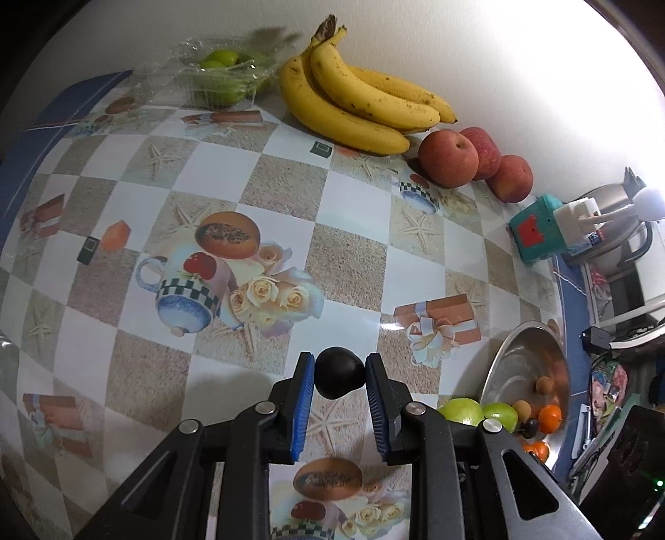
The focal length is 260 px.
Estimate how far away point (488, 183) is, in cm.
32.4
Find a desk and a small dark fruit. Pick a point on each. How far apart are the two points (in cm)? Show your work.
Desk: at (353, 266), depth ≈ 20.7 cm
Small dark fruit: at (339, 378), depth ≈ 11.7 cm
Difference in the image plane ≈ 6.4 cm
Depth difference = 20.7 - 11.7 = 9.0 cm
Distance = √(difference in the image plane² + depth difference²) = √(6.4² + 9.0²) = 11.0 cm
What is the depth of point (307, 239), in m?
0.201
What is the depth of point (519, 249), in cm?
30.1
